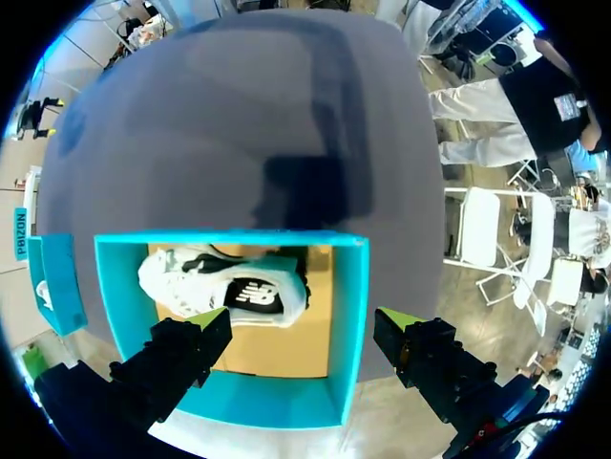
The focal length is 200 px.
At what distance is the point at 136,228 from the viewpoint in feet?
1.024

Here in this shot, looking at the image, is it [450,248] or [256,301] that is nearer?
[256,301]

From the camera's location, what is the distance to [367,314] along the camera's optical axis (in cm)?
34.3

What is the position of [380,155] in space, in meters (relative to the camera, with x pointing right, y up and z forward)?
(0.139, 0.143, 0.329)

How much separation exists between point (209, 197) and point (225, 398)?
36.4cm

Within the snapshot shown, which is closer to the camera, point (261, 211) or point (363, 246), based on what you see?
point (363, 246)

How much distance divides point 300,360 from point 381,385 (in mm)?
1444

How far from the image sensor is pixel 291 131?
319mm

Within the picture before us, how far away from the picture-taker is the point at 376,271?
0.339 m

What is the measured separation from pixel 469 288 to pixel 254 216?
68.90 inches

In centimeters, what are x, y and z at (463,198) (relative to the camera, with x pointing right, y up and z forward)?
(118.0, 26.5, 113.5)

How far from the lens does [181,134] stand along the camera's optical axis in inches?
12.14

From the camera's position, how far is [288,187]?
32.4cm

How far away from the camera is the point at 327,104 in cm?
31.9

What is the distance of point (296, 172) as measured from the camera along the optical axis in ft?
1.061

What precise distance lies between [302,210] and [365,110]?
9.18 inches

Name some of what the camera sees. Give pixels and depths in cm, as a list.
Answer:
- shoe (221, 285): 21.7 cm
- shoebox (353, 316): 21.2 cm

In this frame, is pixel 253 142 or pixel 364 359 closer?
pixel 253 142
